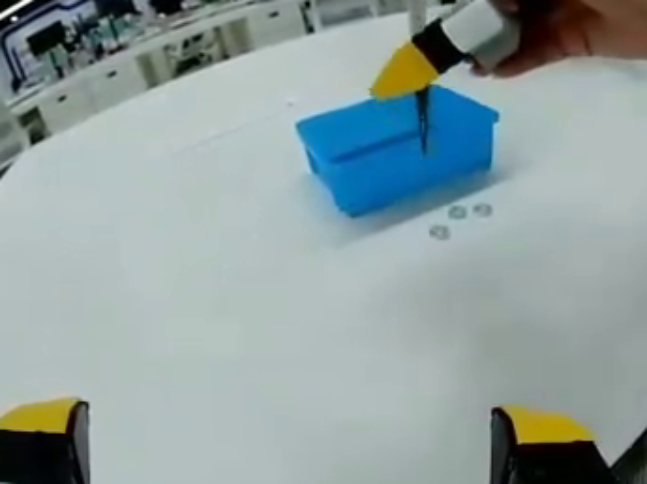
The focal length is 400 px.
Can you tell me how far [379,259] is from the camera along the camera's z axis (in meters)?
0.291

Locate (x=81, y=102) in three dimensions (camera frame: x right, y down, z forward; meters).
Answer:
(-1.603, -0.916, 2.163)

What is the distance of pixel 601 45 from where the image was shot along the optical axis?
0.175 meters

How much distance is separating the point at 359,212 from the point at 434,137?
0.150 metres

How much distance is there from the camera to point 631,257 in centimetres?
22.9

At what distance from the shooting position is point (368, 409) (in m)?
0.202

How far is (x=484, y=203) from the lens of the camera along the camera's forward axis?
1.030 ft

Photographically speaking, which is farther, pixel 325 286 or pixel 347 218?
pixel 347 218

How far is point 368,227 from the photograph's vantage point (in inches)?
12.68

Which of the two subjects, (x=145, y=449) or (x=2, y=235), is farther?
(x=2, y=235)

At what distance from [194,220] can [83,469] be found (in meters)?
0.328

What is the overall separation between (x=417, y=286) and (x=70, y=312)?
0.301m

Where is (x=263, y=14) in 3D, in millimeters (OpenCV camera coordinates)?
(-391, -1550, 2363)

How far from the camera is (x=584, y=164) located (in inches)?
12.83

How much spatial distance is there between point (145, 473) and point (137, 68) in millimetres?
2638

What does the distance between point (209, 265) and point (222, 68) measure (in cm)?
80.3

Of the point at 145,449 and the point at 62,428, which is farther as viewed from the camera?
the point at 145,449

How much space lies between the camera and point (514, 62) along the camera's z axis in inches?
8.40

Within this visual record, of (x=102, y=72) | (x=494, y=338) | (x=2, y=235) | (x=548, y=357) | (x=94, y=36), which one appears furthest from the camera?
(x=94, y=36)

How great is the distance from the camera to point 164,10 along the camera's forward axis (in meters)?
4.311

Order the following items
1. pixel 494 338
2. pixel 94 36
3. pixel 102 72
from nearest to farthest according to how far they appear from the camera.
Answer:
pixel 494 338 → pixel 102 72 → pixel 94 36

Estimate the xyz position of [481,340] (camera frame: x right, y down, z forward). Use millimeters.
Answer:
(94, 59, 219)

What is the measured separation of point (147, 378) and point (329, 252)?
16.5cm
